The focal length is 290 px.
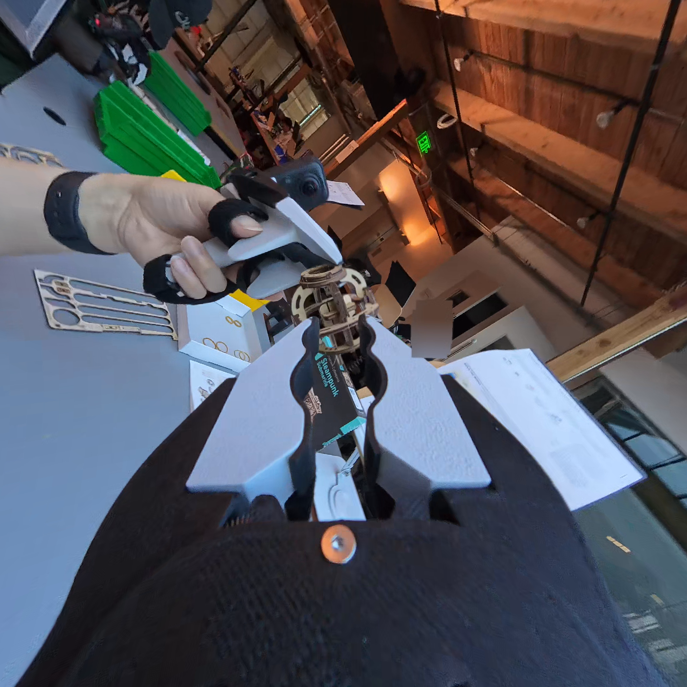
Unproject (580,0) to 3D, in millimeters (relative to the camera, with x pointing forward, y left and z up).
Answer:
(2167, -1785, 2582)

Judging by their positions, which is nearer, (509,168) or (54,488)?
(54,488)

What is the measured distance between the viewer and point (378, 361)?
0.101 metres

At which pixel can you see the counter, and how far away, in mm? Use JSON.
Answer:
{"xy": [74, 390], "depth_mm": 317}

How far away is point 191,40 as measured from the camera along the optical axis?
9.907 ft

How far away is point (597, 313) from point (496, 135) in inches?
106.61

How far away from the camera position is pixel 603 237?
111.90 inches

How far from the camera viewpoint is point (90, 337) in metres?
0.367

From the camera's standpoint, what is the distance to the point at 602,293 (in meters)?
3.950

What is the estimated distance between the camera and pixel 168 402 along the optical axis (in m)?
0.406

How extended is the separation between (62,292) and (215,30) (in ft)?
21.400

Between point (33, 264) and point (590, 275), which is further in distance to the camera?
point (590, 275)

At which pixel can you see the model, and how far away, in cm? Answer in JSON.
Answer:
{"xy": [331, 305], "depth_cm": 16.9}

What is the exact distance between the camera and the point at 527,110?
3.386 m

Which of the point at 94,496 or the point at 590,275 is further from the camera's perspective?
the point at 590,275

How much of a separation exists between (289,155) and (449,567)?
16.568 ft

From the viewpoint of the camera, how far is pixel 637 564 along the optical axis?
2790 mm

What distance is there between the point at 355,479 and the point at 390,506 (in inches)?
26.70

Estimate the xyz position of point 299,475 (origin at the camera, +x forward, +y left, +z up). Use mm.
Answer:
(73, 11, -33)
